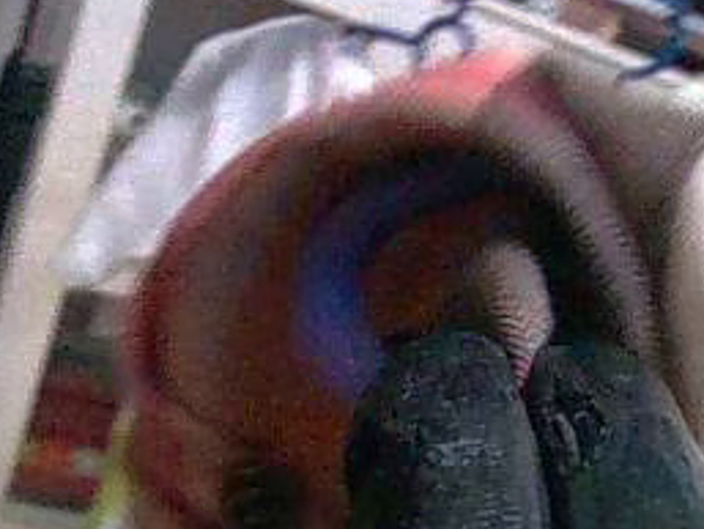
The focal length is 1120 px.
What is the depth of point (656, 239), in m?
0.101
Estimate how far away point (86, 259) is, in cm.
78.2
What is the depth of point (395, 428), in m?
0.073
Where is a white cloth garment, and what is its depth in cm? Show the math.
Pixel: (269, 72)
Edge pixels: (77, 225), (338, 26)
Size in the image = sqrt((338 - 77)**2 + (225 - 26)**2) = 328 px
True size ~ 23.2 cm
Distance from the camera = focal length * true size / size in the image = 1120 * 23.2 / 328 = 79.2 cm
